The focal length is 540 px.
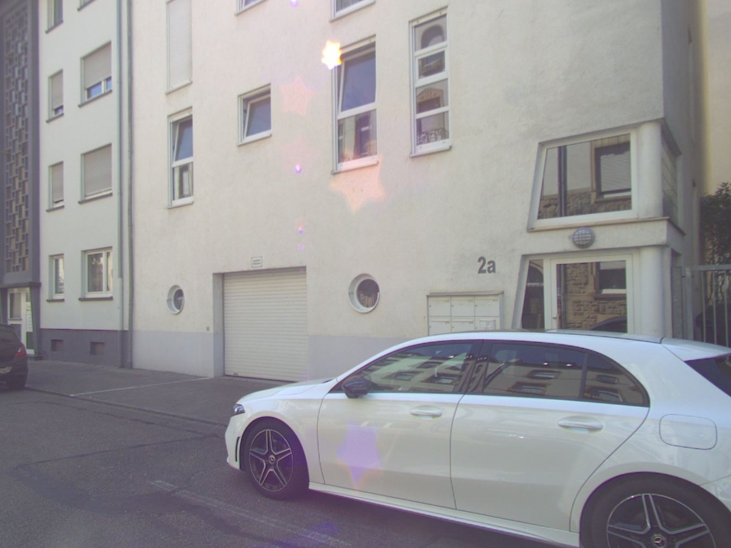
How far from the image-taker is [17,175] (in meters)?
17.2

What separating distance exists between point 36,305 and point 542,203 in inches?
603

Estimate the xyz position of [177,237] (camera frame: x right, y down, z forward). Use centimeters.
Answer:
(-447, -84, 1243)

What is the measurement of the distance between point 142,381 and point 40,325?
738 cm

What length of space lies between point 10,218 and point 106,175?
607cm

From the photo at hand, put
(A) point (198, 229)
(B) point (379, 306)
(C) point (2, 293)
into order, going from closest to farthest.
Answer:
(B) point (379, 306) < (A) point (198, 229) < (C) point (2, 293)

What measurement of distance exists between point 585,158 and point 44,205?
15283 mm

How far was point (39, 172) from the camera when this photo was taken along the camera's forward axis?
16419mm

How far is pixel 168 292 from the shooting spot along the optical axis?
12.6 meters

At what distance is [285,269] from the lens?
36.1 feet

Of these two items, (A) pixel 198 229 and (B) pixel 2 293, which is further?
(B) pixel 2 293

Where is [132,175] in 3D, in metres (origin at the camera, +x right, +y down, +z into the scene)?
(-6.09, -2.51, 13.57)

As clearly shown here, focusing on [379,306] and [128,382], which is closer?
[379,306]

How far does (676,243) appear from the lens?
7.35 metres

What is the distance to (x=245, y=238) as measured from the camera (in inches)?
440

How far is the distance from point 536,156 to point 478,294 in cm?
207

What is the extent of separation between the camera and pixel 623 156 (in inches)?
494

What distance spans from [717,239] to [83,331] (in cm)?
1538

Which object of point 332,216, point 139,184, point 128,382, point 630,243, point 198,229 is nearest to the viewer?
point 630,243

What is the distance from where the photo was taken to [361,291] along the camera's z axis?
9891mm

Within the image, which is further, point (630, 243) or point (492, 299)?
point (492, 299)

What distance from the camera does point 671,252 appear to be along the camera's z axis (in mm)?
7352

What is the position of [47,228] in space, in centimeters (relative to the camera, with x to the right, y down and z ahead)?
(-1006, -141, 1602)
